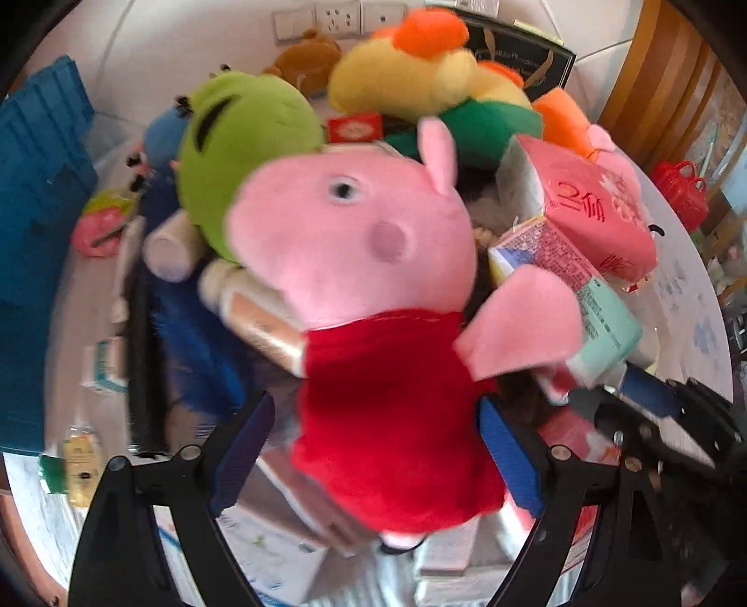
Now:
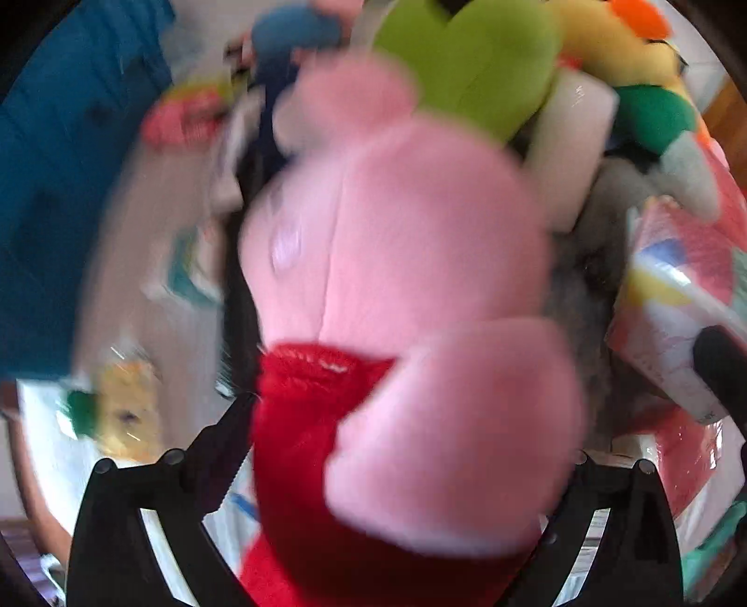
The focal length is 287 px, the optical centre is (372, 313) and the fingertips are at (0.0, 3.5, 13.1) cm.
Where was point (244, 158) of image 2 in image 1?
[130, 278]
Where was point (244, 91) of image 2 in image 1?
[137, 205]
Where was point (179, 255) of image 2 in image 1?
[100, 360]
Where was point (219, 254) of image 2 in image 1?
[122, 357]
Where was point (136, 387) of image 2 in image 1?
[87, 454]
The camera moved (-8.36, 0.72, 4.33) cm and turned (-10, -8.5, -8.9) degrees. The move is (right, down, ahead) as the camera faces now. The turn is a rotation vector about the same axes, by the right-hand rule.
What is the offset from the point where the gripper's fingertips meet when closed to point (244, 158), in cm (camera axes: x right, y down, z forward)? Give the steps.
Match in image 1: (130, 278)
Lens distortion: too large to triangulate
Depth ≈ 14.1 cm
Right of the camera ≈ -7.6 cm
Down from the camera ≈ -9.2 cm
From the fingertips = (right, down, depth) - fingertips = (-7.6, -9.2, 14.1) - (0.0, 3.5, 13.1) = (-7.6, -12.7, 1.0) cm
Between the fingers? no
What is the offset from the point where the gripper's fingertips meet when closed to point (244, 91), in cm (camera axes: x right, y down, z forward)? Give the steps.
Match in image 1: (137, 205)
Lens distortion: too large to triangulate
Depth ≈ 17.8 cm
Right of the camera ≈ -11.3 cm
Down from the camera ≈ -19.6 cm
From the fingertips = (right, down, depth) - fingertips = (-11.3, -19.6, 17.8) - (0.0, 3.5, 13.1) = (-11.3, -23.1, 4.7) cm
Between the fingers? no
